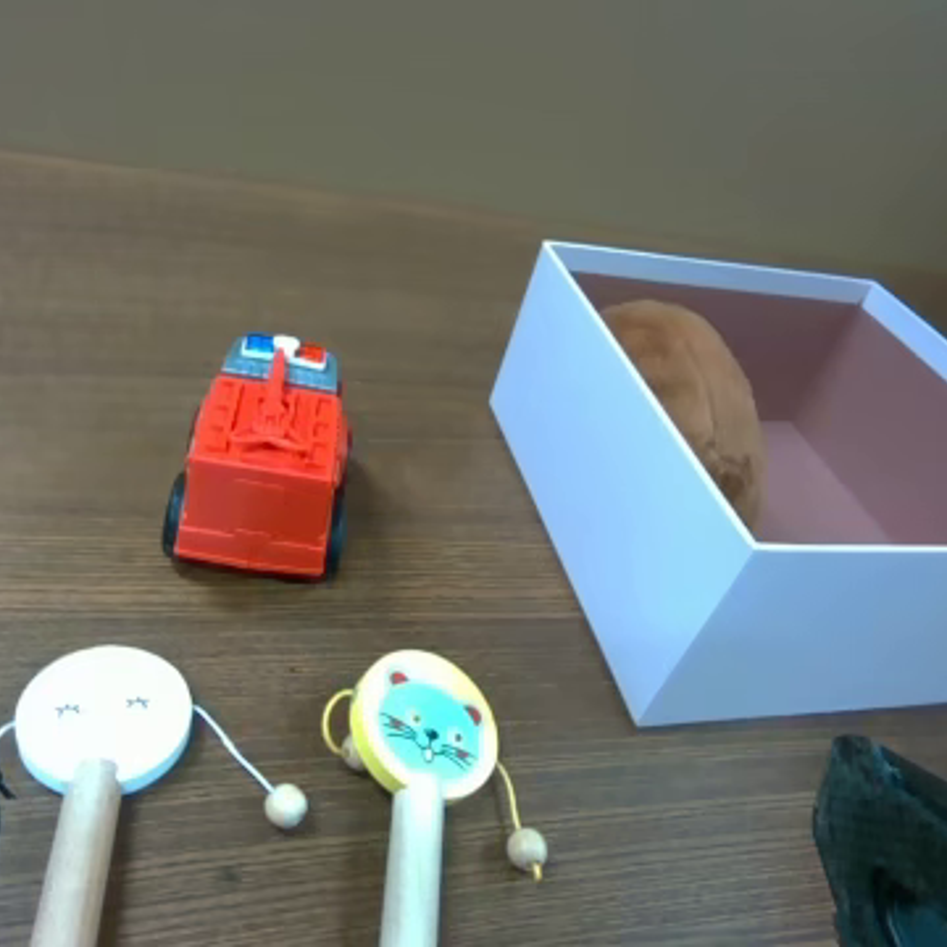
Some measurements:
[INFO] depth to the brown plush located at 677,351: 0.347 metres.
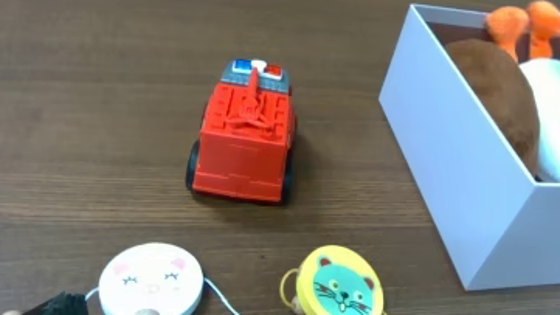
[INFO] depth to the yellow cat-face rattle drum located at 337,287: 0.265 metres.
